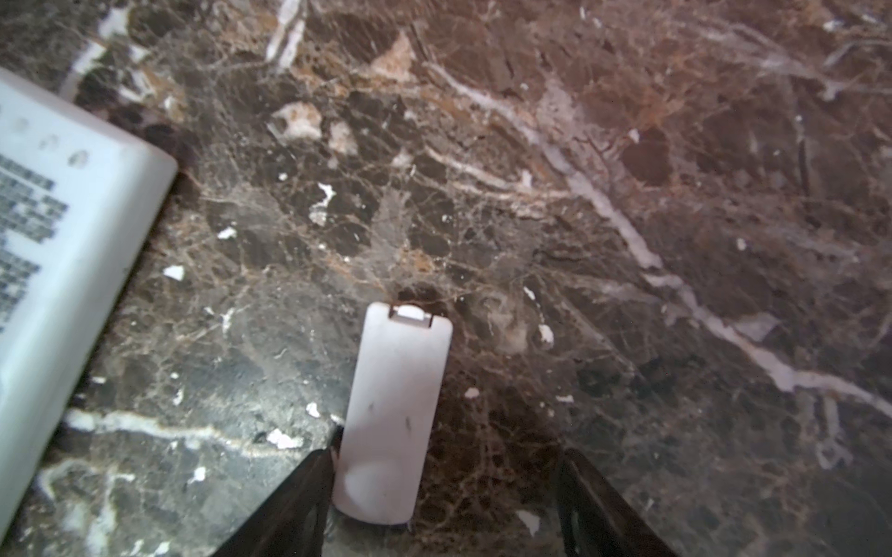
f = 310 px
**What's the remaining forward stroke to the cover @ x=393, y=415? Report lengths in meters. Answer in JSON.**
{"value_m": 0.005}

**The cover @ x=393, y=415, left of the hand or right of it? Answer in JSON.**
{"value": "left"}

